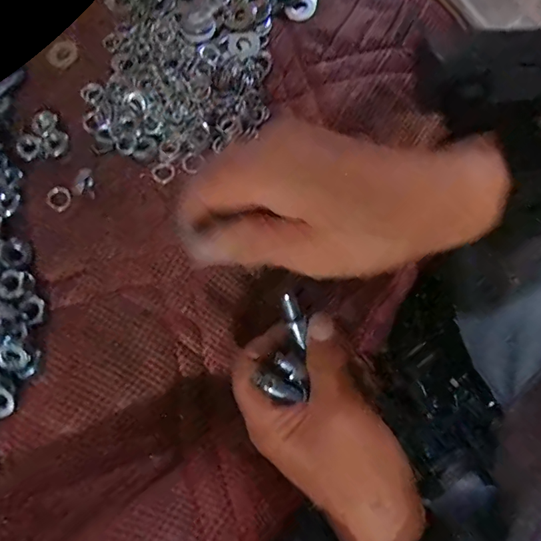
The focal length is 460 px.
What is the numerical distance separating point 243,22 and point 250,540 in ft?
1.029

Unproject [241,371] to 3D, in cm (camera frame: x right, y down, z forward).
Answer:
(-1.6, 5.4, 24.6)

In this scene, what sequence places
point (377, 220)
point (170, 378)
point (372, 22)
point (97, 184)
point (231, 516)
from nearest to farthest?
1. point (377, 220)
2. point (231, 516)
3. point (170, 378)
4. point (97, 184)
5. point (372, 22)

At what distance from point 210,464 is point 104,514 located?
54 mm

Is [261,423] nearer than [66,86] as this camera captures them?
Yes

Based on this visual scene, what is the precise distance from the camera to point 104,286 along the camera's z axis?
0.883ft

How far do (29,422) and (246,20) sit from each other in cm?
28.3

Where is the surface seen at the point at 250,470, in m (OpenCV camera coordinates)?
(-0.010, 0.104, 0.240)

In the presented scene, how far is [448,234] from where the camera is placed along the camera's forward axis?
0.194 m

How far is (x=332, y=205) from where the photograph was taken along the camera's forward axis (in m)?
0.190

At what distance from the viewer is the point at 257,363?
0.247 meters

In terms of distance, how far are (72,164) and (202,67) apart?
102mm

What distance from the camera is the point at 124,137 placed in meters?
0.288

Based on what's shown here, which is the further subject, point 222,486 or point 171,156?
point 171,156

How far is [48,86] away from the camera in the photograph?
311 millimetres

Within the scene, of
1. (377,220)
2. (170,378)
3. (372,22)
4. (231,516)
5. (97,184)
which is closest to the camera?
(377,220)

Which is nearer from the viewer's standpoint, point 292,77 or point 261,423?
point 261,423

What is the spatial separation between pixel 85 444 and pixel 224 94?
21.7cm

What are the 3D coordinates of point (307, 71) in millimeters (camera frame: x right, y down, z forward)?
(25, -134, 308)

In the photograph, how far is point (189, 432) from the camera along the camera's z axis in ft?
0.806

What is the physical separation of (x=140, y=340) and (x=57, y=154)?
13.1cm

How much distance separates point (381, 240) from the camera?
0.194 m

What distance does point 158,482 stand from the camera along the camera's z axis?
22.8 cm
